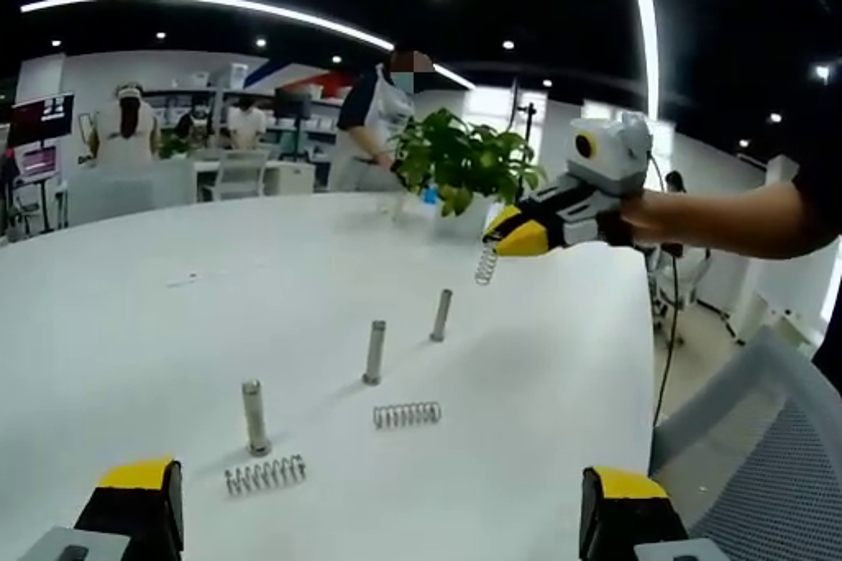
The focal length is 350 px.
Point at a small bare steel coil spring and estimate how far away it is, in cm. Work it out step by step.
Position in the image: (388, 417)
Opposite edges: (373, 418), (440, 411)
Apparent size = √((440 - 373)² + (418 - 411)²) = 67 px
Actual size ≈ 5.4 cm
Distance = focal length · actual size / apparent size = 350 · 5.4 / 67 = 28.2 cm
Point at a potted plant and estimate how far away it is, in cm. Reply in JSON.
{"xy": [480, 164], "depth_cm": 76.0}
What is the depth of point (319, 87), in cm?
468.4
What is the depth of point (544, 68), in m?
3.69
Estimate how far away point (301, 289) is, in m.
0.46
